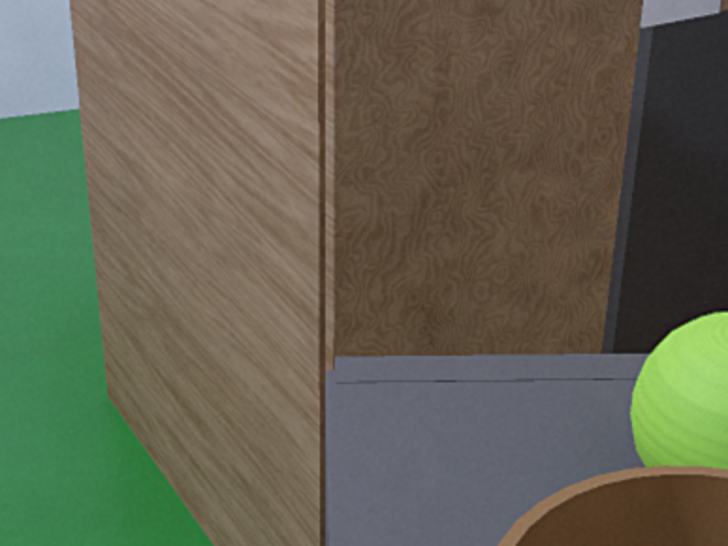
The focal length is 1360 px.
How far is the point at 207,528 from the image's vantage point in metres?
0.92

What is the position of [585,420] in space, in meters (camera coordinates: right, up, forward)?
(0.076, -0.051, 0.464)

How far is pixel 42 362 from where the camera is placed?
1.10 metres

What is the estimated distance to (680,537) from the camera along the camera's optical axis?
0.29 meters

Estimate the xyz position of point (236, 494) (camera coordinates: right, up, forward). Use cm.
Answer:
(-7.9, -13.7, 84.9)

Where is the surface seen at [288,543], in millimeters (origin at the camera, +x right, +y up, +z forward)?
(-43, -156, 787)

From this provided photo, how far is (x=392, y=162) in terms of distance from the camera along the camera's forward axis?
0.64m

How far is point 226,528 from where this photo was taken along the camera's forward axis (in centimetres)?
88.2

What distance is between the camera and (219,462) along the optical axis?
86.4 centimetres

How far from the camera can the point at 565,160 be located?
698 millimetres

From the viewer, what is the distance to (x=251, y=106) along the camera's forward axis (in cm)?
68.5

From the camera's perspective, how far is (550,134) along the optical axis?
2.247 feet
